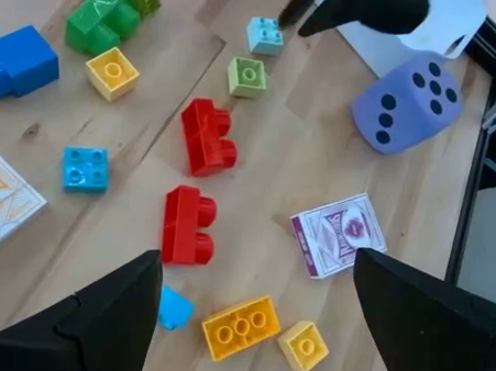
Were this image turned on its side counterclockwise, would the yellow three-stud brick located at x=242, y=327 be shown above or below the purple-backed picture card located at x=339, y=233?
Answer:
below
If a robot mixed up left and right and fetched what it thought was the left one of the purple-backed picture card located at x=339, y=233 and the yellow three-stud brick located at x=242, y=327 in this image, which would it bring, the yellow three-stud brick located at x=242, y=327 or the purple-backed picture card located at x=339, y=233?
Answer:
the purple-backed picture card
